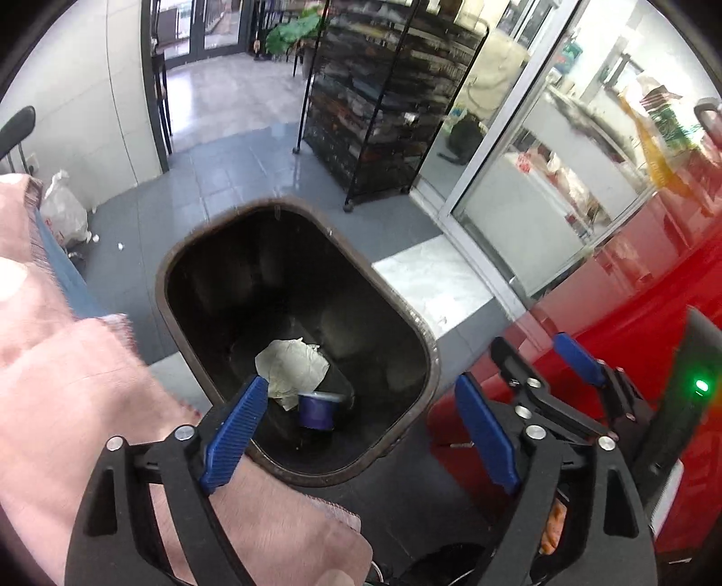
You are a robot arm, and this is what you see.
* **closer one (the crumpled white paper at (291, 368), the brown trash bin at (181, 253)):** The brown trash bin
* **closer one (the point at (338, 491), the blue yogurt cup at (316, 408)):** The blue yogurt cup at (316, 408)
* **closer one (the point at (479, 515), the point at (219, 220)):** The point at (219, 220)
* **closer one (the point at (501, 130), the point at (495, 203)):** The point at (501, 130)
* **closer one (the point at (223, 450), the point at (475, 274)):** The point at (223, 450)
* **the brown trash bin at (181, 253) ↔ the blue yogurt cup at (316, 408) distance:** 32.0 centimetres
